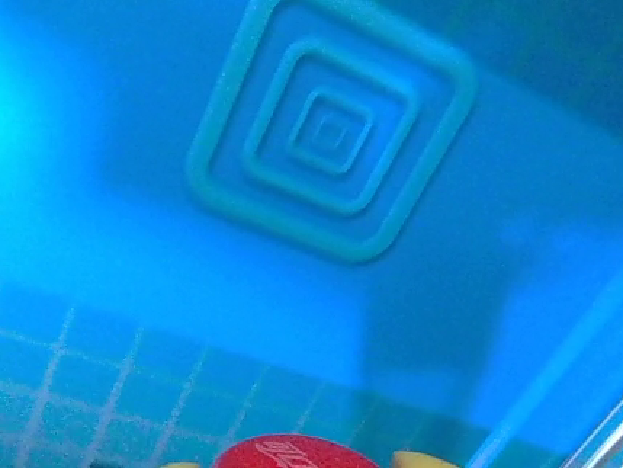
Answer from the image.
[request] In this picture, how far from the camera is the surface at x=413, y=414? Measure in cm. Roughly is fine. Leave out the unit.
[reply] 36
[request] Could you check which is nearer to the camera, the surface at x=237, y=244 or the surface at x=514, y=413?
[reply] surface at x=237, y=244
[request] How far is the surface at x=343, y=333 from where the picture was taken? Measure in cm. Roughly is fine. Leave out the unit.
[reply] 32
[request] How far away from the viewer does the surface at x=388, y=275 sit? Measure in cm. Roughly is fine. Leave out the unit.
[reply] 31
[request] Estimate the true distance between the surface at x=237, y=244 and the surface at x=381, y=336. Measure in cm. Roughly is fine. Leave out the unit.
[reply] 10
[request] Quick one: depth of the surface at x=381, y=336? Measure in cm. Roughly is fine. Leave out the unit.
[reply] 33
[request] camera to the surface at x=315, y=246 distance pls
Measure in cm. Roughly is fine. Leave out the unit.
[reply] 30
